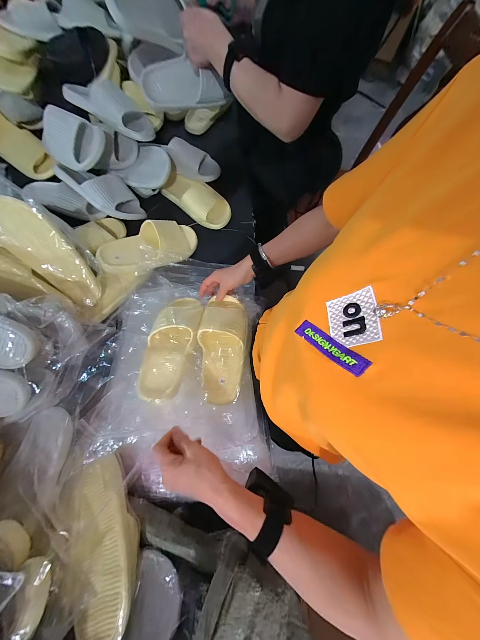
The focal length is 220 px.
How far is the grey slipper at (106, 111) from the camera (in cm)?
57.7
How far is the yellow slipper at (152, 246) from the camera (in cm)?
54.7
